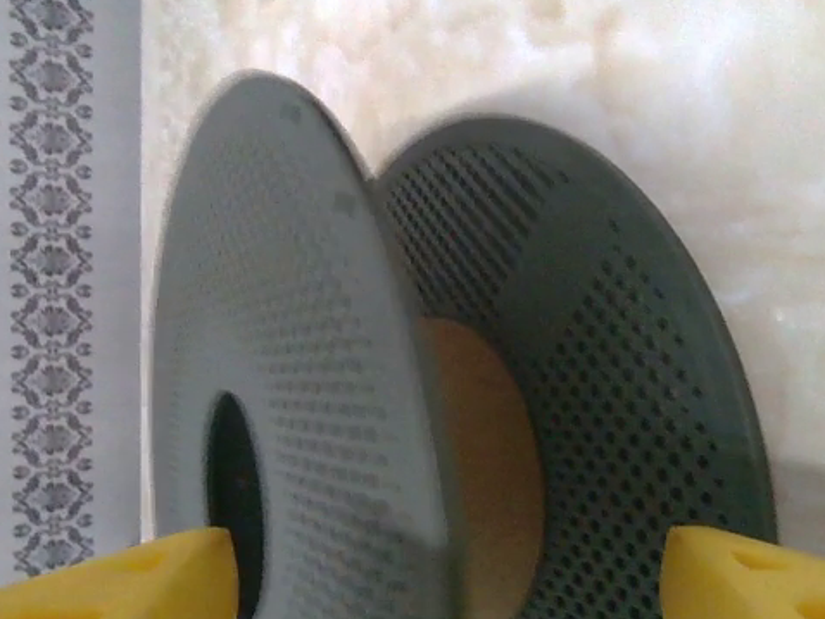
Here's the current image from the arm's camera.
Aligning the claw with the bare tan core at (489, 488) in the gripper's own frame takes 10 mm to the right and 35 mm down.
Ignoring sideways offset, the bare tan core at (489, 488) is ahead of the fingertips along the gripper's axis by 55 mm.
